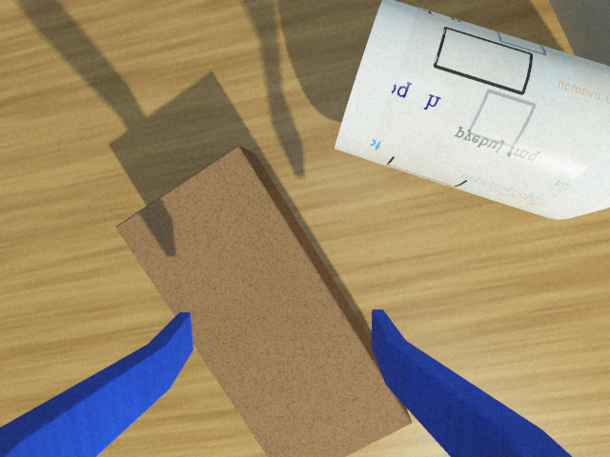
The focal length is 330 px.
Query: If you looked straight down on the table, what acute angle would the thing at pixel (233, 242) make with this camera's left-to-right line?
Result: 58°
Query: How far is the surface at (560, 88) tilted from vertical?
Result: 76°
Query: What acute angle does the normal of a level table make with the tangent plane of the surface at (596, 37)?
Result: 0°
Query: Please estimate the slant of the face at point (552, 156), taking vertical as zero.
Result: 63°
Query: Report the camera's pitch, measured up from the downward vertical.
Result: 8°
